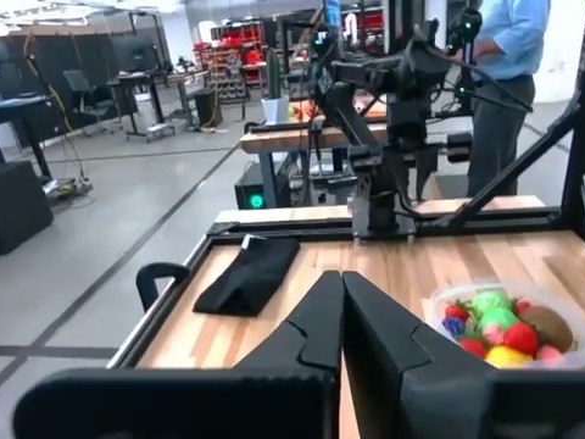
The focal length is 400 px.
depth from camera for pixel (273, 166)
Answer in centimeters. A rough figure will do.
198
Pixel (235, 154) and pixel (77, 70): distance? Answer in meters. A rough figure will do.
2.34
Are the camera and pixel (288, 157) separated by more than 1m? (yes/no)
yes
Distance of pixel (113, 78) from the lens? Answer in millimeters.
5418
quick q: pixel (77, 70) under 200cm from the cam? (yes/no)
no
